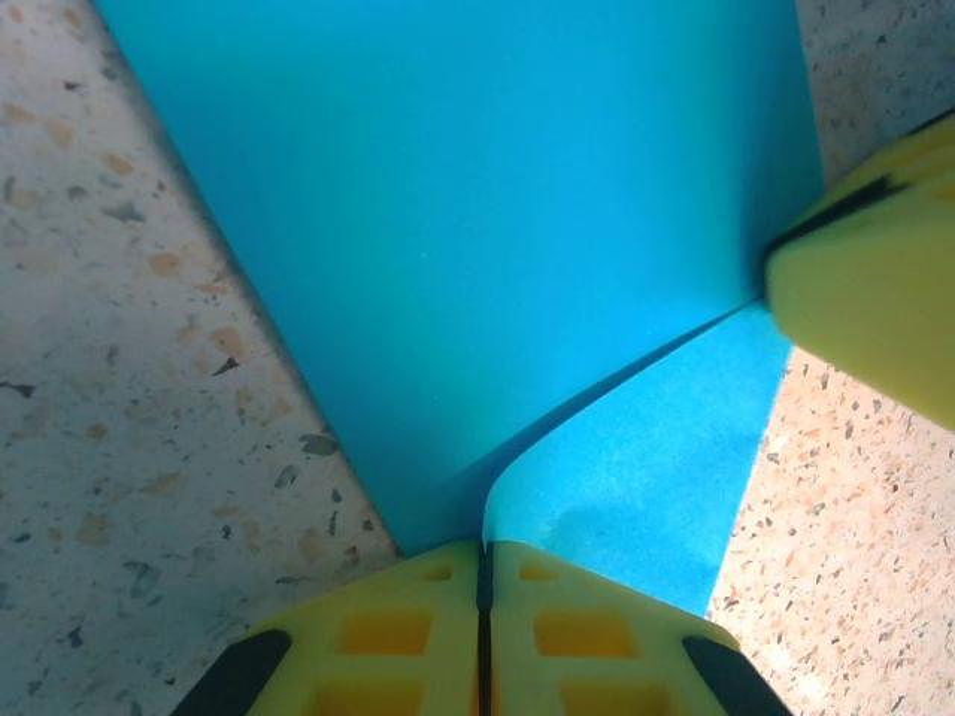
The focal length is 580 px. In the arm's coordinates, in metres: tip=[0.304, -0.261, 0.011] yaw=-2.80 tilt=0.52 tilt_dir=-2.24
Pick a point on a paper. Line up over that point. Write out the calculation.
Paper: at (493, 224)
Where the gripper would land: (481, 565)
Offset right in the image ≈ 0.002 m
Offset up in the image ≈ 0.053 m
Image right, in the arm's axes = (cos(yaw), sin(yaw)) = (cos(-2.80), sin(-2.80)) = (-0.942, -0.335)
Image up, in the arm's axes = (-sin(yaw), cos(yaw)) = (0.335, -0.942)
Move = offset right · image right + offset up · image up = 0.002 · (-0.942, -0.335) + 0.053 · (0.335, -0.942) = (0.016, -0.051) m
New position = tip + move = (0.304, -0.261) + (0.016, -0.051) = (0.320, -0.312) m
Length of the move = √(0.016² + (-0.051)²) = 0.053 m
Already lined up (within 0.02 m)? 0.053 ≥ 0.02, so no
